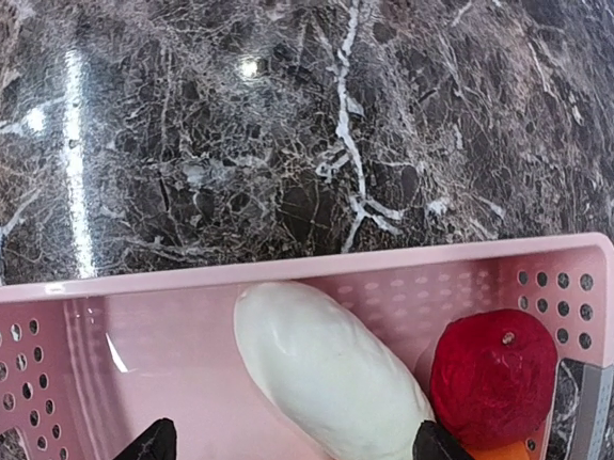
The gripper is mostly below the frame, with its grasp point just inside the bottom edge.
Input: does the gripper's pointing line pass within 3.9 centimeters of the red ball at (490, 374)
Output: No.
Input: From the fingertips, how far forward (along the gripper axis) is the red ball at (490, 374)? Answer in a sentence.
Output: Looking down the gripper's axis, the fingertips are behind the red ball at (490, 374) by 4.2 centimeters.
